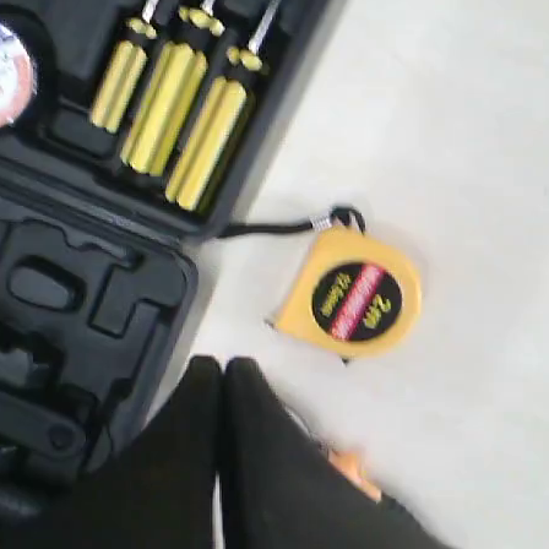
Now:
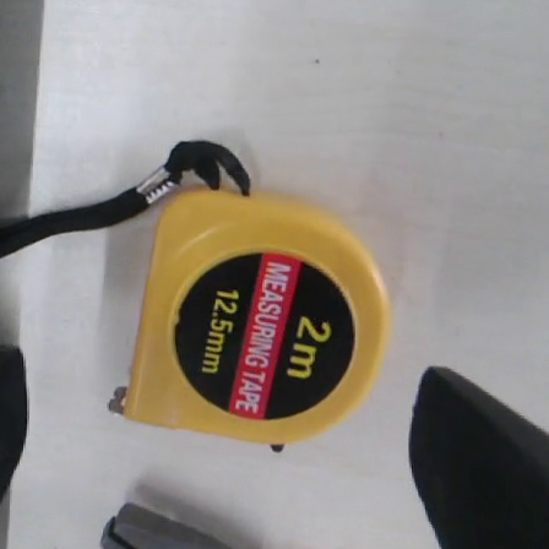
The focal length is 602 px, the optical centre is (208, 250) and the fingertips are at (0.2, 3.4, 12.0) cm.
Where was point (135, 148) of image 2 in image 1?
[310, 200]
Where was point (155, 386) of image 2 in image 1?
[295, 315]
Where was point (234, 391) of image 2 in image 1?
[334, 325]
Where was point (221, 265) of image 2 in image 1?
[344, 263]
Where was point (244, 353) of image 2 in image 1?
[345, 307]
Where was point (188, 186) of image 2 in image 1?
[334, 225]
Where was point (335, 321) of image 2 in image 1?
[393, 300]
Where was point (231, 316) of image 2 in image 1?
[344, 289]
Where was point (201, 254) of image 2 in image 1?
[336, 256]
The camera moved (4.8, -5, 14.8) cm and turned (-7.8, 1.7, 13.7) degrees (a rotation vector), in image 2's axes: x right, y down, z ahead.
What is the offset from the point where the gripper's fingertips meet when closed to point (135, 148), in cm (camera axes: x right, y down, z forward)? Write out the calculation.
Match in image 1: (310, 200)
Lens distortion: small
Without the rotation = (310, 200) rotated by (7.8, -1.7, -13.7) degrees = (269, 96)
Shift in x = 269 − 135 = 134 px
Pixels from centre = 269 − 208 = 61 px
Depth = (focal length × move right − pixels from centre × move ahead) ÷ shift = (602 × 4.8 − 61 × 14.8) ÷ 134 = (2889.6 − 902.8) ÷ 134 = 1986.8 ÷ 134 = 14.8 cm
Right of the camera = (x − centre x) × depth ÷ focal length = (135 − 208) × 14.8 ÷ 602 = -1.8 cm
Down from the camera = (y − centre y) × depth ÷ focal length = (148 − 250) × 14.8 ÷ 602 = -2.5 cm
Offset = (right, down, depth) − fingertips = (-1.8, -2.5, 14.8) − (0.2, 3.4, 12.0) = (-2.0, -5.9, 2.8) cm
Would closing now pinch that exact spot? no
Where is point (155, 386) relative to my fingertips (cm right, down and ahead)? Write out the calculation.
Match in image 1: (295, 315)
Lens distortion: small
Without the rotation = (295, 315) rotated by (7.8, -1.7, -13.7) degrees = (280, 213)
Shift in y = 213 − 386 = -173 px
Pixels from centre = 213 − 250 = -37 px
Depth = (focal length × move down − pixels from centre × move ahead) ÷ shift = (602 × (-5) − (-37) × 14.8) ÷ (-173) = (-3010 − (-547.6)) ÷ (-173) = -2462.4 ÷ (-173) = 14.2 cm
Right of the camera = (x − centre x) × depth ÷ focal length = (155 − 208) × 14.2 ÷ 602 = -1.3 cm
Down from the camera = (y − centre y) × depth ÷ focal length = (386 − 250) × 14.2 ÷ 602 = 3.2 cm
Offset = (right, down, depth) − fingertips = (-1.3, 3.2, 14.2) − (0.2, 3.4, 12.0) = (-1.5, -0.2, 2.2) cm
Would closing now pinch that exact spot? no
